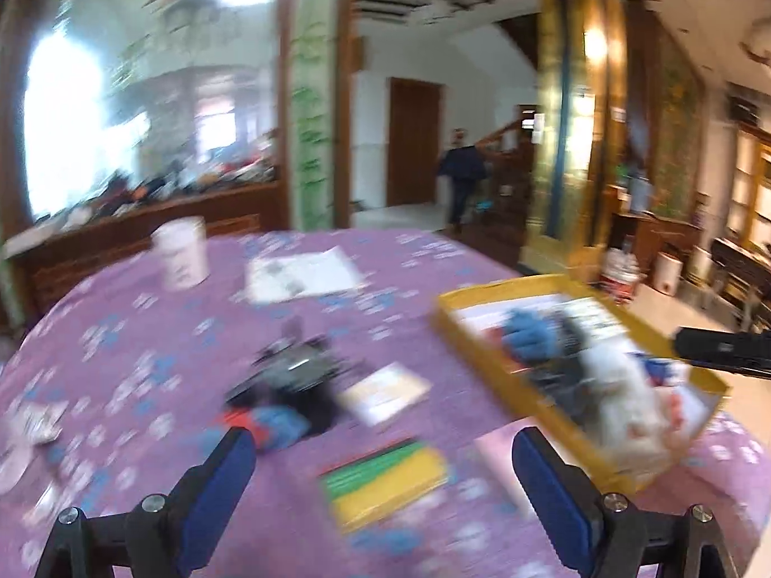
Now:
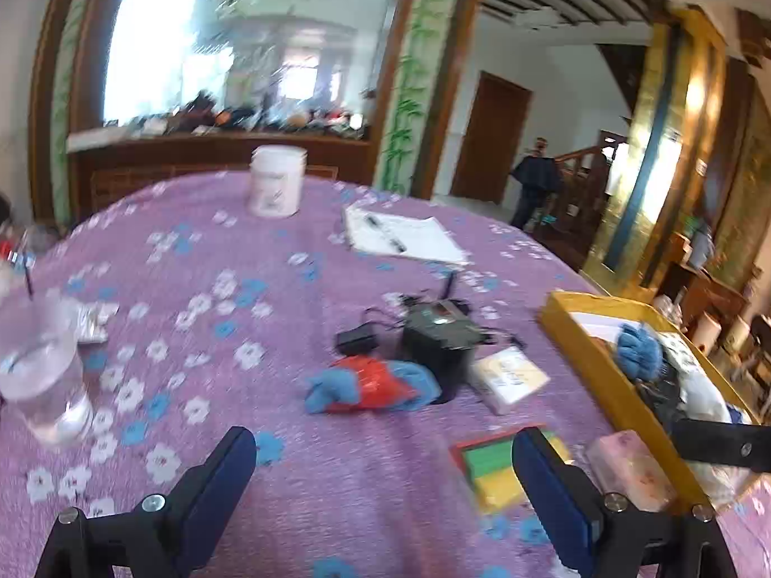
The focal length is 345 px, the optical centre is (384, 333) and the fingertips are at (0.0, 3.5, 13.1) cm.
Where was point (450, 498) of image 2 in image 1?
[314, 520]
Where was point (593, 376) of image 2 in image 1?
[483, 371]
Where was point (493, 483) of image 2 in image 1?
[355, 501]
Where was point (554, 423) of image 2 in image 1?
[434, 431]
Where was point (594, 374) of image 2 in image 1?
[483, 369]
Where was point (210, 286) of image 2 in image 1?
[133, 370]
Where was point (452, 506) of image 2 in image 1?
[316, 527]
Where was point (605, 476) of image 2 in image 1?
[488, 475]
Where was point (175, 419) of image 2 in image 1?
[113, 488]
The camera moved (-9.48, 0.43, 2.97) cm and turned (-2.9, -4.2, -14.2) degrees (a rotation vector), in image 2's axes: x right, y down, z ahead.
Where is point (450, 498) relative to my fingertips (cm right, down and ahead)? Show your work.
Match in image 1: (314, 520)
Lens distortion: too large to triangulate
Estimated depth ≈ 18.1 cm
Right of the camera ≈ 3.8 cm
Down from the camera ≈ 9.6 cm
Offset = (right, down, depth) - fingertips = (3.8, 9.6, 18.1) - (0.0, 3.5, 13.1) = (3.8, 6.1, 5.0) cm
If I closed now, would that point be between the fingertips? no
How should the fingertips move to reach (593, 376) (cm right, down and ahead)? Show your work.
Match in image 1: (483, 371)
Lens distortion: too large to triangulate
Estimated depth ≈ 29.2 cm
Right of the camera ≈ 20.5 cm
Down from the camera ≈ 4.2 cm
Offset = (right, down, depth) - fingertips = (20.5, 4.2, 29.2) - (0.0, 3.5, 13.1) = (20.5, 0.7, 16.1) cm
If I closed now, would that point be between the fingertips? no
